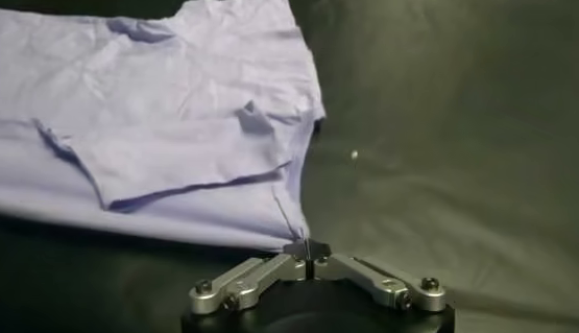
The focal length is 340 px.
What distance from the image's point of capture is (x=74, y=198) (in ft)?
0.91

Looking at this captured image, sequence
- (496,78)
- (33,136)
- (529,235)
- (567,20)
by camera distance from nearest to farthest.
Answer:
(529,235) → (33,136) → (496,78) → (567,20)

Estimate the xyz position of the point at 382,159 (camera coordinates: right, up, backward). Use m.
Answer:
(0.085, 0.007, -0.313)

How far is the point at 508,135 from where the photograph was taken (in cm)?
32.9

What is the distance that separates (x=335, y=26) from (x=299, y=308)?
1.305ft

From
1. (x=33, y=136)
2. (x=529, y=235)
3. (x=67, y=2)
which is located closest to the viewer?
(x=529, y=235)

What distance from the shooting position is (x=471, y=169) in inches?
11.96

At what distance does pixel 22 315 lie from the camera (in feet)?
0.76

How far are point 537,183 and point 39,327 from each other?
0.40 m

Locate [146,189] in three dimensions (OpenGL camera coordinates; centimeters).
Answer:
(-11.4, -1.8, -27.3)

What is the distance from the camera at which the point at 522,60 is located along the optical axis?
0.40 metres

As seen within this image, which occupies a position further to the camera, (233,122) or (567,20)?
(567,20)

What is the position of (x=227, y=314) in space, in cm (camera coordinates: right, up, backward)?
(-2.6, -6.1, -14.2)

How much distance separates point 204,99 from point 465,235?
0.889 feet

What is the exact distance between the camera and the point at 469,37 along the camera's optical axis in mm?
432

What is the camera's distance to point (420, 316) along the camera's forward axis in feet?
0.45

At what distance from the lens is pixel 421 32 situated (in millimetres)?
440

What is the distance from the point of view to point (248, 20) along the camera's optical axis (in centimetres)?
45.4

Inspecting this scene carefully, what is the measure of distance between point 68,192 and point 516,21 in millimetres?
559

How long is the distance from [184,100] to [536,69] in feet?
1.30

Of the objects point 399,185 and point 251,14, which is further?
point 251,14

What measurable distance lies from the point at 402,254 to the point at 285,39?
0.968 feet

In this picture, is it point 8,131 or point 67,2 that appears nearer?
point 8,131
